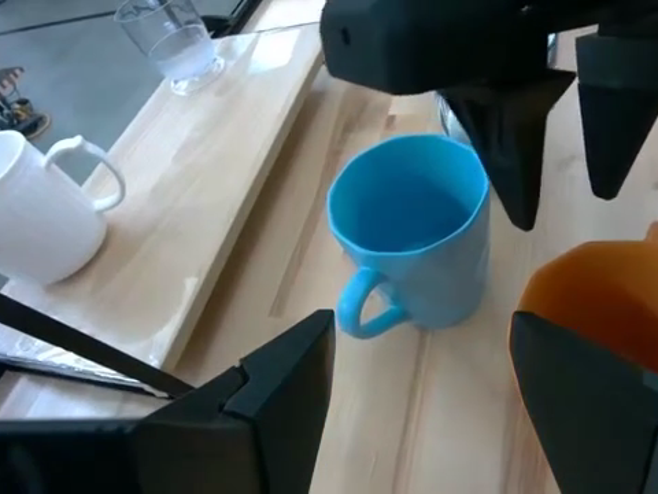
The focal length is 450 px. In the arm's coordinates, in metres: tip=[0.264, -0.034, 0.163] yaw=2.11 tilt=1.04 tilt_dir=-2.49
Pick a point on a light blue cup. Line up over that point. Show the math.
Light blue cup: at (409, 194)
Spot straight below the gripper: (464, 479)
Offset right in the image ≈ -0.015 m
Offset up in the image ≈ 0.156 m
Image right, in the arm's axes = (cos(yaw), sin(yaw)) = (cos(2.11), sin(2.11)) = (-0.513, 0.858)
Image up, in the arm's axes = (-sin(yaw), cos(yaw)) = (-0.858, -0.513)
Move = offset right × image right + offset up × image up = -0.015 × (-0.513, 0.858) + 0.156 × (-0.858, -0.513) = (-0.126, -0.093) m
New position = tip + move = (0.264, -0.034) + (-0.126, -0.093) = (0.138, -0.127) m
Length of the move = √((-0.126)² + (-0.093)²) = 0.157 m
Lined up before the move (within 0.02 m)? 0.157 ≥ 0.02, so no
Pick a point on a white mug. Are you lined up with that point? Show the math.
White mug: at (21, 220)
Spot straight below the gripper: (464, 479)
Offset right in the image ≈ -0.271 m
Offset up in the image ≈ 0.146 m
Image right, in the arm's axes = (cos(yaw), sin(yaw)) = (cos(2.11), sin(2.11)) = (-0.513, 0.858)
Image up, in the arm's axes = (-sin(yaw), cos(yaw)) = (-0.858, -0.513)
Move = offset right × image right + offset up × image up = -0.271 × (-0.513, 0.858) + 0.146 × (-0.858, -0.513) = (0.014, -0.307) m
New position = tip + move = (0.264, -0.034) + (0.014, -0.307) = (0.278, -0.341) m
Length of the move = √(0.014² + (-0.307)²) = 0.307 m
Lined up (within 0.02 m)? 0.307 ≥ 0.02, so no
